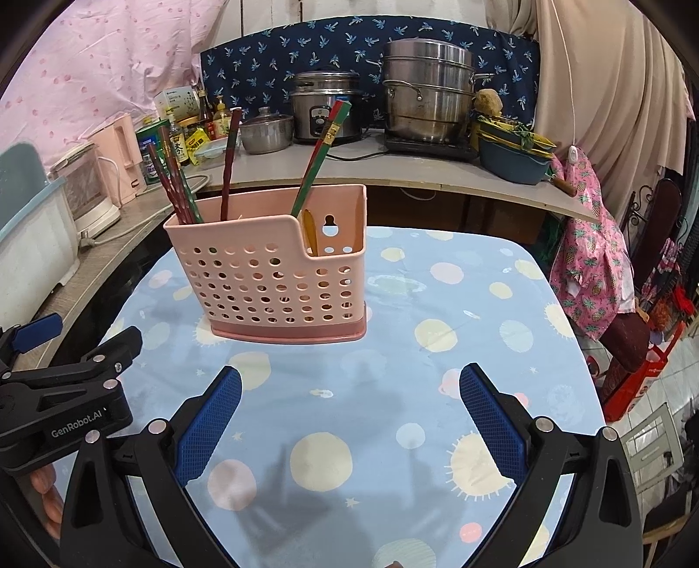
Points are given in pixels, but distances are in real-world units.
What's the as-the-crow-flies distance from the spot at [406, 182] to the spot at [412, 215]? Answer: 171 mm
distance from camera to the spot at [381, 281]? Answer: 354 mm
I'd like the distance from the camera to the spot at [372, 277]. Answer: 361 mm
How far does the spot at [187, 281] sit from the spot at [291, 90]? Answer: 985 mm
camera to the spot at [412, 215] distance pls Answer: 717 mm
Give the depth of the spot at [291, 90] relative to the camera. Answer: 886 mm
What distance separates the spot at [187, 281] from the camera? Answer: 369 mm
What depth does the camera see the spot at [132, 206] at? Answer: 498 mm
